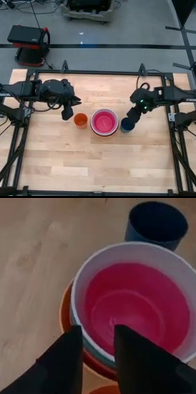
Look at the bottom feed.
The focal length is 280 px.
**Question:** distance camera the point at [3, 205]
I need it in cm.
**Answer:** approximately 63.9 cm

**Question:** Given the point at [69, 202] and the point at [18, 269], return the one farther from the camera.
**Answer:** the point at [69, 202]

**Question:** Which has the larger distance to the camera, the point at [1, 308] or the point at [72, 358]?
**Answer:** the point at [1, 308]

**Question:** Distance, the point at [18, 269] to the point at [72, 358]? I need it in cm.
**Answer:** approximately 47.1 cm

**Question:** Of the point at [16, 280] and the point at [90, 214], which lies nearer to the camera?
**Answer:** the point at [16, 280]

